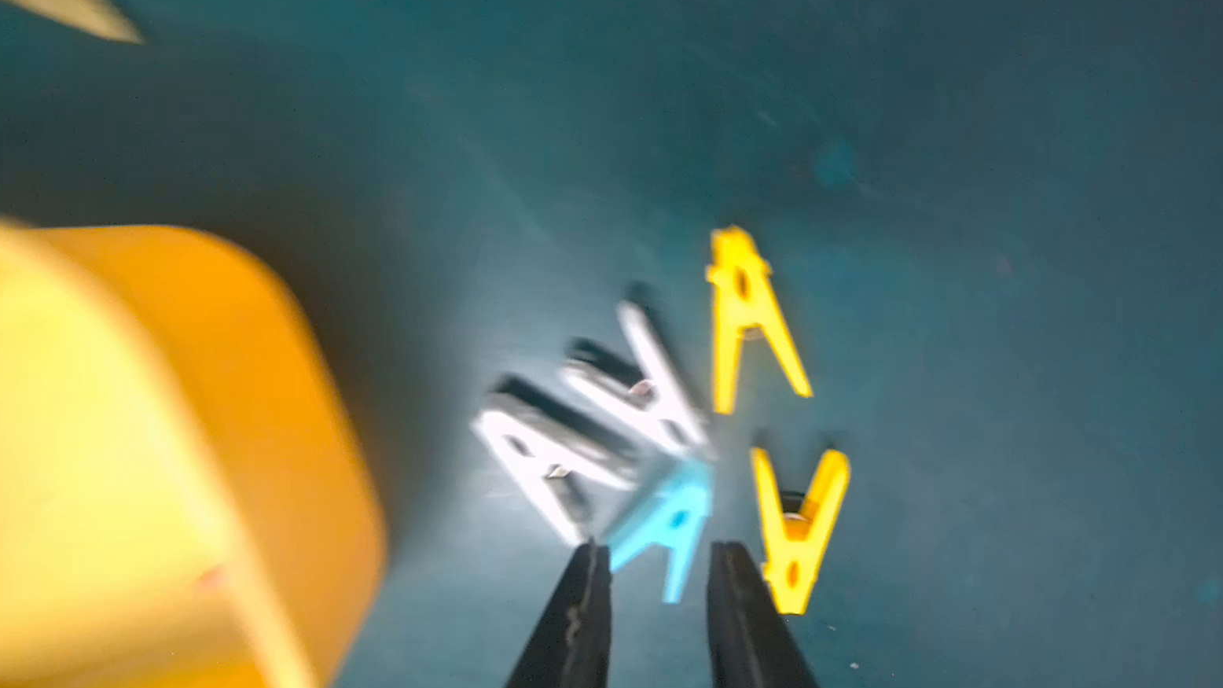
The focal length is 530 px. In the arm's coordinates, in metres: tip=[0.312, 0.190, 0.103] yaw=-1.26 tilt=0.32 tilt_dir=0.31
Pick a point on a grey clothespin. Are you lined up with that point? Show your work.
Grey clothespin: at (655, 410)
Spot straight below the gripper: (653, 408)
Gap right in the image ~ 0.001 m
Gap up in the image ~ 0.000 m
Image right, in the arm's axes = (cos(yaw), sin(yaw)) = (cos(-1.26), sin(-1.26)) = (0.306, -0.952)
Image up, in the arm's axes = (-sin(yaw), cos(yaw)) = (0.952, 0.306)
Move = gap right * image right + gap up * image up = 0.001 * (0.306, -0.952) + 0.000 * (0.952, 0.306) = (0.000, -0.001) m
Target = tip + move = (0.312, 0.190) + (0.000, -0.001) = (0.312, 0.189) m
Length of the move = sqrt(0.000**2 + (-0.001)**2) = 0.001 m
Lined up (within 0.02 m)? 0.001 < 0.02, so yes
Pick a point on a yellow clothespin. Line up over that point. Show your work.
Yellow clothespin: at (739, 273)
Spot straight below the gripper: (653, 408)
Gap right in the image ~ 0.027 m
Gap up in the image ~ 0.043 m
Image right, in the arm's axes = (cos(yaw), sin(yaw)) = (cos(-1.26), sin(-1.26)) = (0.306, -0.952)
Image up, in the arm's axes = (-sin(yaw), cos(yaw)) = (0.952, 0.306)
Move = gap right * image right + gap up * image up = 0.027 * (0.306, -0.952) + 0.043 * (0.952, 0.306) = (0.049, -0.013) m
Target = tip + move = (0.312, 0.190) + (0.049, -0.013) = (0.361, 0.177) m
Length of the move = sqrt(0.049**2 + (-0.013)**2) = 0.051 m
Lined up to begin with (within 0.02 m)? 0.051 >= 0.02, so no
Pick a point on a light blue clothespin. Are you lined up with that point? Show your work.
Light blue clothespin: at (666, 518)
Spot straight below the gripper: (653, 408)
Gap right in the image ~ 0.006 m
Gap up in the image ~ -0.041 m
Image right, in the arm's axes = (cos(yaw), sin(yaw)) = (cos(-1.26), sin(-1.26)) = (0.306, -0.952)
Image up, in the arm's axes = (-sin(yaw), cos(yaw)) = (0.952, 0.306)
Move = gap right * image right + gap up * image up = 0.006 * (0.306, -0.952) + (-0.041) * (0.952, 0.306) = (-0.037, -0.018) m
Target = tip + move = (0.312, 0.190) + (-0.037, -0.018) = (0.275, 0.172) m
Length of the move = sqrt((-0.037)**2 + (-0.018)**2) = 0.041 m
Lined up (within 0.02 m)? 0.041 >= 0.02, so no
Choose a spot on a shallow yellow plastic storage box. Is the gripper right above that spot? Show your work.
Shallow yellow plastic storage box: at (131, 541)
Spot straight below the gripper: (653, 408)
Gap right in the image ~ -0.189 m
Gap up in the image ~ -0.052 m
Image right, in the arm's axes = (cos(yaw), sin(yaw)) = (cos(-1.26), sin(-1.26)) = (0.306, -0.952)
Image up, in the arm's axes = (-sin(yaw), cos(yaw)) = (0.952, 0.306)
Move = gap right * image right + gap up * image up = -0.189 * (0.306, -0.952) + (-0.052) * (0.952, 0.306) = (-0.107, 0.164) m
Target = tip + move = (0.312, 0.190) + (-0.107, 0.164) = (0.205, 0.354) m
Length of the move = sqrt((-0.107)**2 + 0.164**2) = 0.196 m
Lined up (within 0.02 m)? 0.196 >= 0.02, so no
